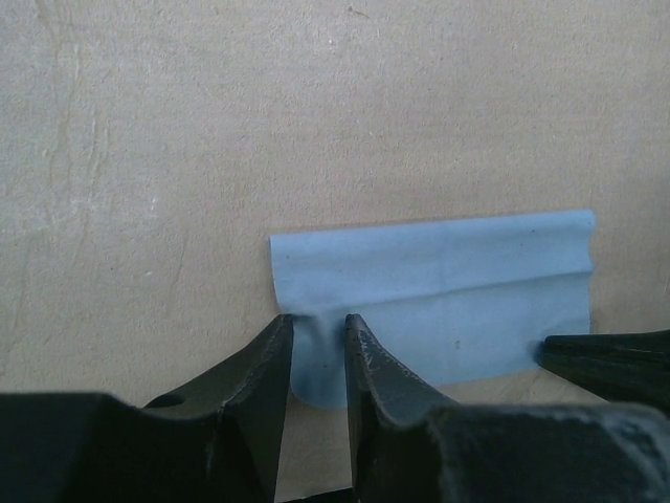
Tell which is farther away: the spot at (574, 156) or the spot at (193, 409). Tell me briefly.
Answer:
The spot at (574, 156) is deeper.
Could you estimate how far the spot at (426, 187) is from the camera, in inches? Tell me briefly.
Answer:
Maybe 6.3 in.
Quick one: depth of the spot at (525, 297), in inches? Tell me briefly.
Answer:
It's about 6.8 in away.
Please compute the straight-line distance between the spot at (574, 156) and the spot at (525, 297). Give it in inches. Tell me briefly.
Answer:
2.5 in
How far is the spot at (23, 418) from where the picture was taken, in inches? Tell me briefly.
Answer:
Depth: 1.3 in.
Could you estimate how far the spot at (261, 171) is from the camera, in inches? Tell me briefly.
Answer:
It's roughly 5.8 in from the lens.
